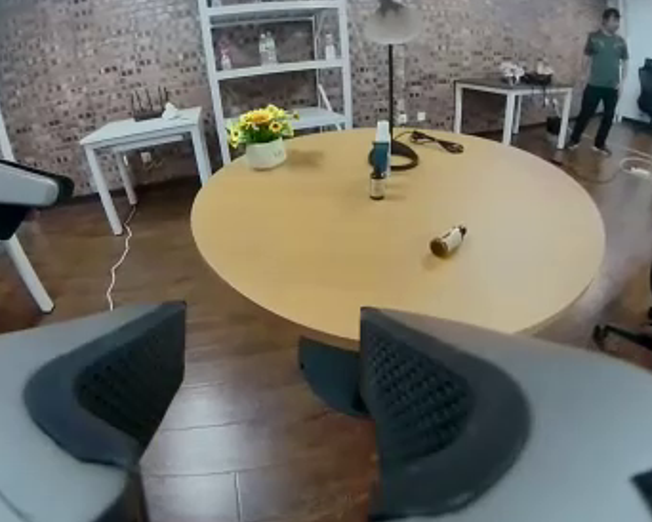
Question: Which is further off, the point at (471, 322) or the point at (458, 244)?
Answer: point at (458, 244)

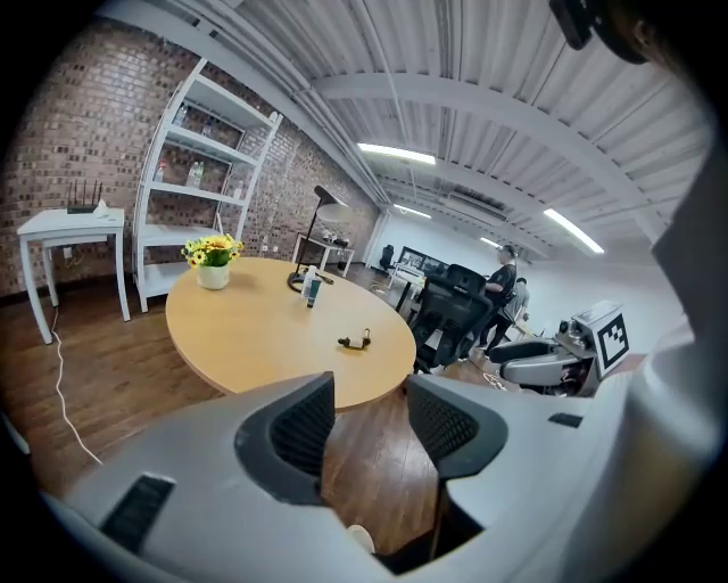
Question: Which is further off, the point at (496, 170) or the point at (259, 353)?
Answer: point at (496, 170)

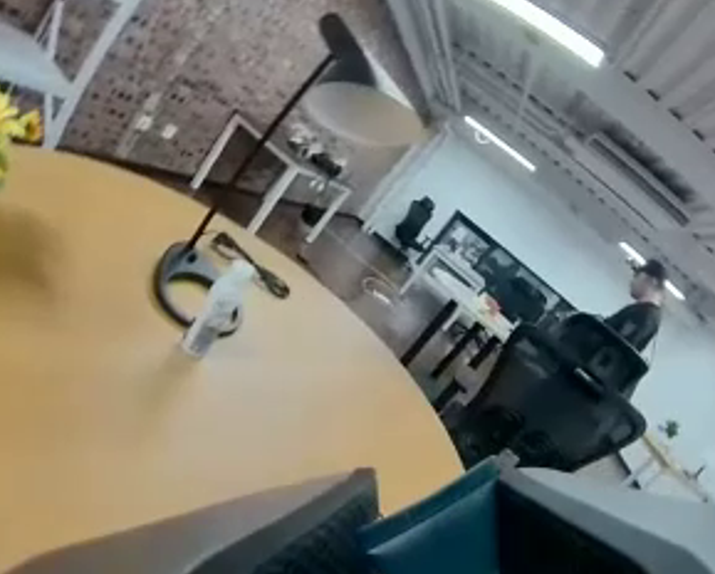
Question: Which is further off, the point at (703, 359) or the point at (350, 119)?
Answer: point at (703, 359)

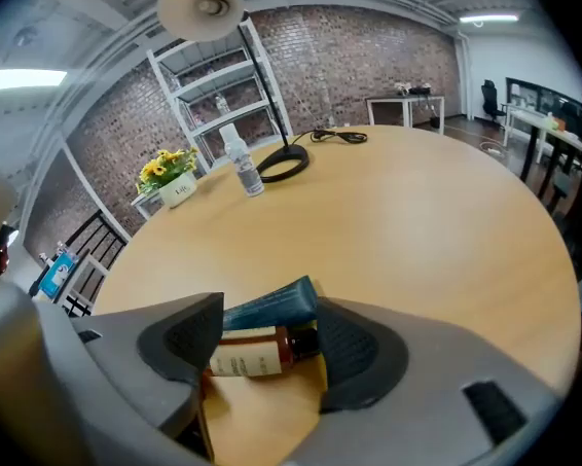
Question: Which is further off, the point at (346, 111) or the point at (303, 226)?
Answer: point at (346, 111)

